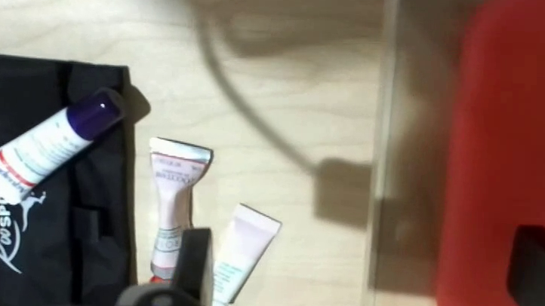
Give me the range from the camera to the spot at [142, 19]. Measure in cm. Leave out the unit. 25.2
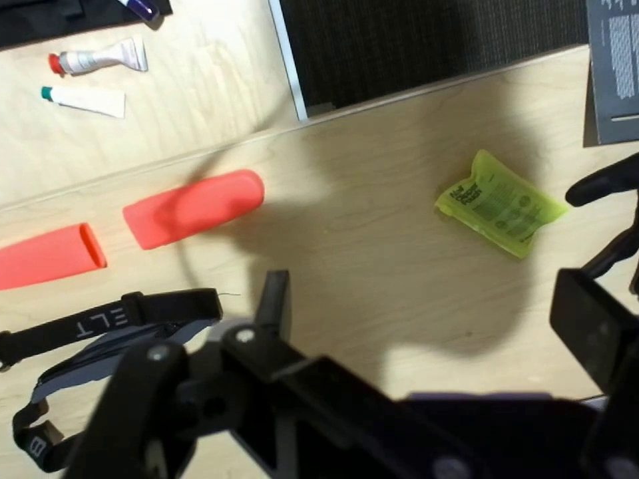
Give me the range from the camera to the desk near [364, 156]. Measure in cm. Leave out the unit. 40.6
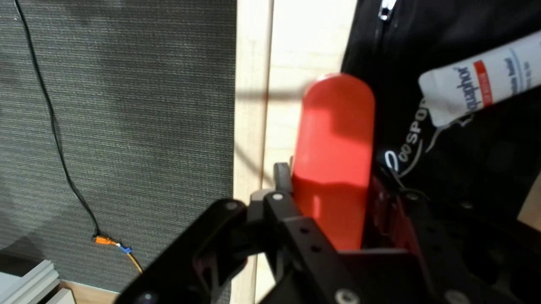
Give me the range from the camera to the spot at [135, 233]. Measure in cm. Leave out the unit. 123.9
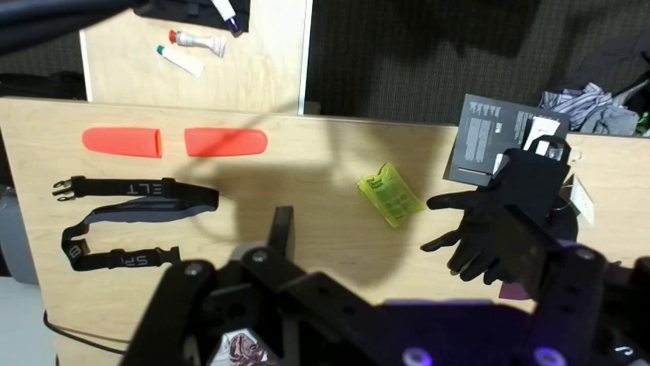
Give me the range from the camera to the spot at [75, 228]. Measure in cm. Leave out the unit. 58.8
